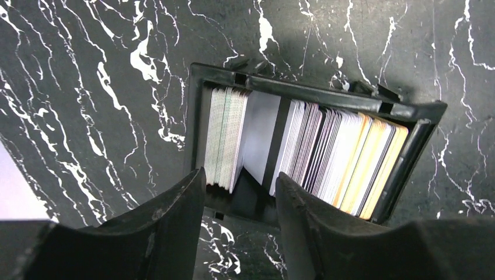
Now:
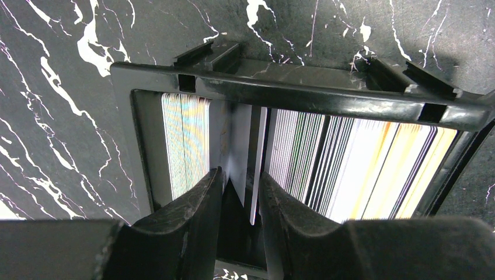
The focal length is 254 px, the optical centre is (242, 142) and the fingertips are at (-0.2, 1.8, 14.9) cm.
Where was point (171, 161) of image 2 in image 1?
[209, 140]
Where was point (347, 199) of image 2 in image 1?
[334, 182]
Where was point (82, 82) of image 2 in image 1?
[127, 83]
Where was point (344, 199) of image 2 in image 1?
[332, 182]
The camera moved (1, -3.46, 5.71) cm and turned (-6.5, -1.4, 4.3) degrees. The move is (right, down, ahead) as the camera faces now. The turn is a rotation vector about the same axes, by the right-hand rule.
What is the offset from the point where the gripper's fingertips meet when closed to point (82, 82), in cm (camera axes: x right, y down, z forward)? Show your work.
In image 1: (127, 83)
Lens distortion: small
Corrected for the turn = (127, 83) rotated by (6.5, 1.4, -4.3) degrees = (126, 61)
Disparity in x = 126 - 82 = 44 px
Pixels from centre = 126 - 242 = -116 px
Depth = (focal length × move right - pixels from centre × move ahead) / disparity = (254 × 1 - (-116) × 5.71) / 44 = (254 - (-662.36)) / 44 = 916.36 / 44 = 20.8 cm
Right of the camera ≈ -13.3 cm
Down from the camera ≈ -5.0 cm
From the fingertips = (right, down, depth) - fingertips = (-13.3, -5.0, 20.8) - (-0.2, 1.8, 14.9) = (-13.1, -6.8, 5.9) cm
If I closed now, would that point be between the fingertips? no
